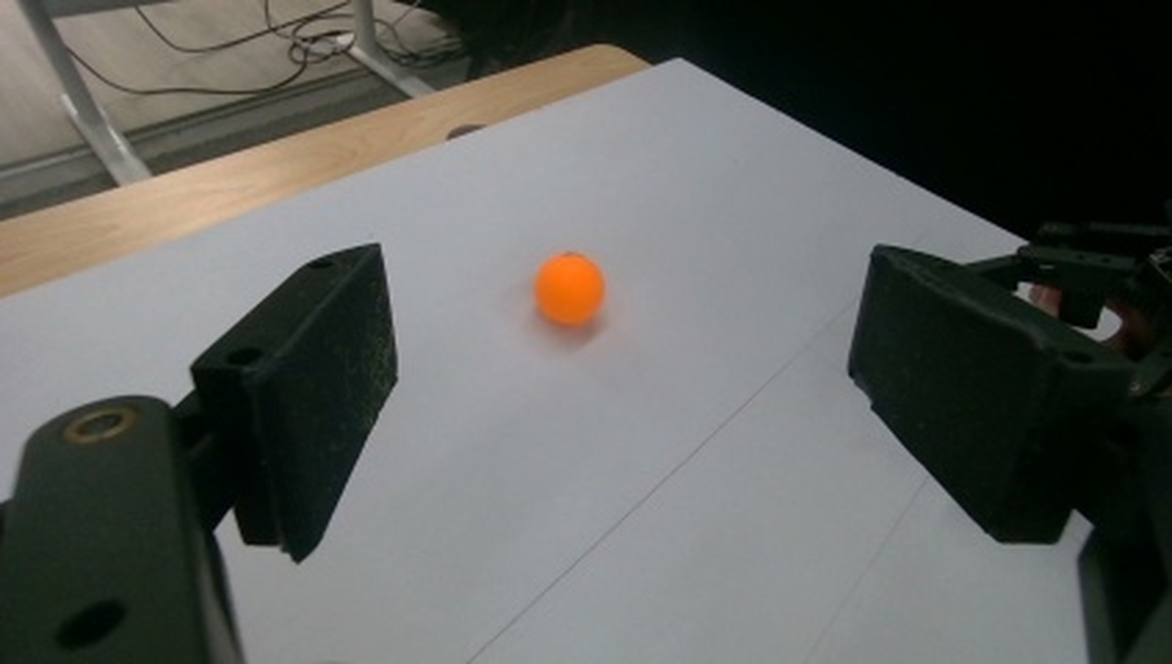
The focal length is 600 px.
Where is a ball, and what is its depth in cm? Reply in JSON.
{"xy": [570, 289], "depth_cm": 32.5}
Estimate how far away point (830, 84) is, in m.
1.15
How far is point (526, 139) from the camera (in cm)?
47.7
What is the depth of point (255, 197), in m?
0.43
